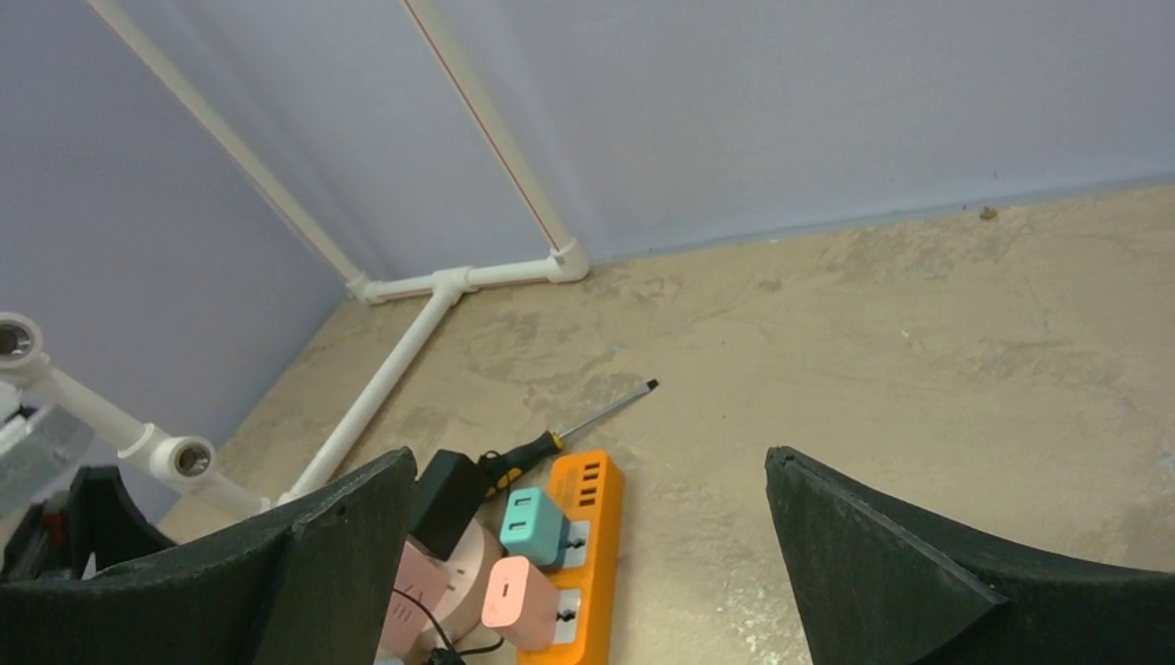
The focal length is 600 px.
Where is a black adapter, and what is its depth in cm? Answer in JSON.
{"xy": [455, 484], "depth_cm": 45.6}
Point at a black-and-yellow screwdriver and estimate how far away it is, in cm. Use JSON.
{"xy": [503, 467], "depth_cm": 50.0}
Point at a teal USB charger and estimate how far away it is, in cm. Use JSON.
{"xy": [532, 536], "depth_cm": 38.0}
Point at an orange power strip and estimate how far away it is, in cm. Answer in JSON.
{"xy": [585, 488], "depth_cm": 44.5}
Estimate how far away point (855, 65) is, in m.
0.501
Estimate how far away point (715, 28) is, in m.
0.516
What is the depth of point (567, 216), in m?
0.724
